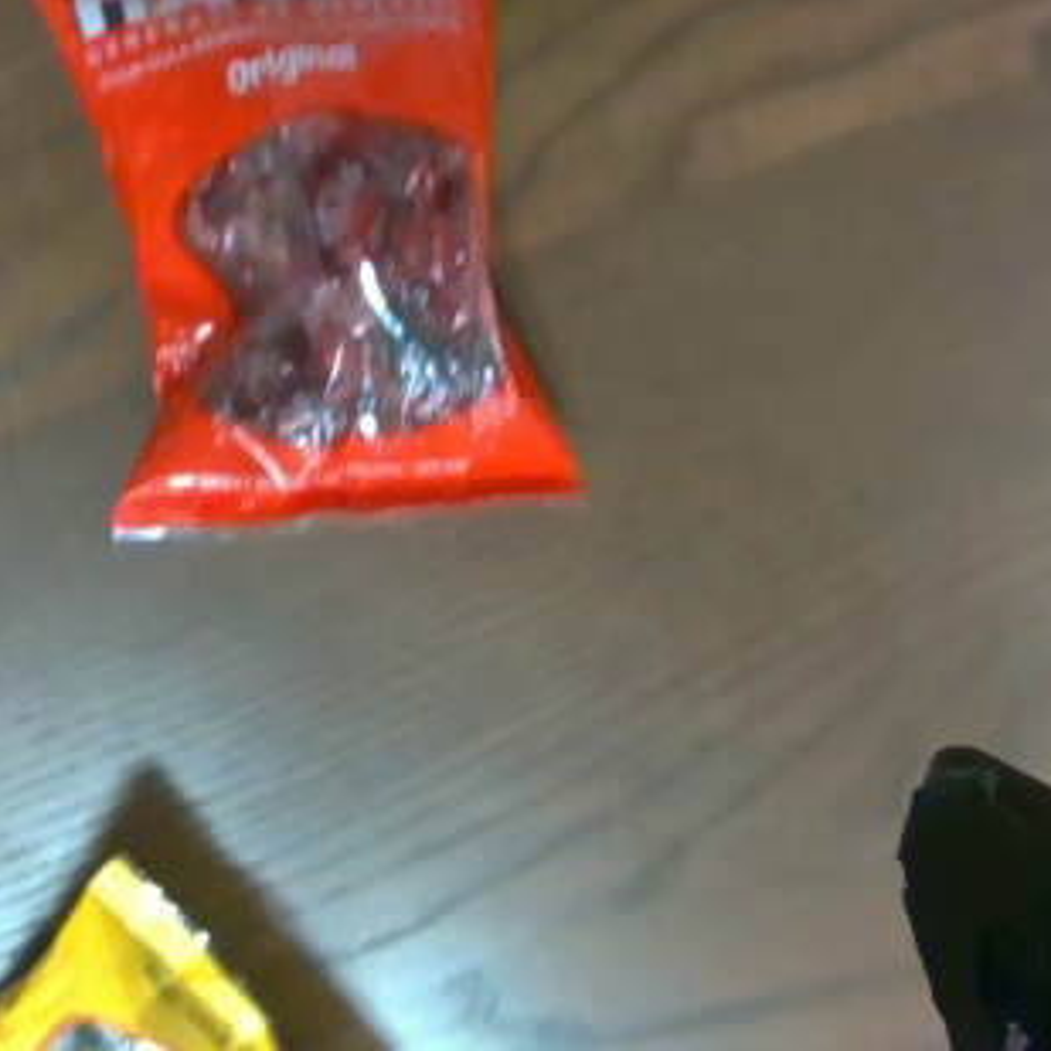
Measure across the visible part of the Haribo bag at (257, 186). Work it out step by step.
Actual span ≈ 8.6 cm
Edges: (122, 206), (489, 152)
Span in pixels = √((489 - 122)² + (206 - 152)²) = 371 px
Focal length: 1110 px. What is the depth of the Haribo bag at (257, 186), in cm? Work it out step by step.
Distance = focal length · actual span / span in pixels = 1110 · 8.6 / 371 = 25.7 cm
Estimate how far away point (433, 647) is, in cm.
29.3
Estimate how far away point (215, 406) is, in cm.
25.2
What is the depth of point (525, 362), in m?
0.29
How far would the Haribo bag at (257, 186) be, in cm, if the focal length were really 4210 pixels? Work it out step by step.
Distance = focal length · actual span / span in pixels = 4210 · 8.6 / 371 = 97.6 cm
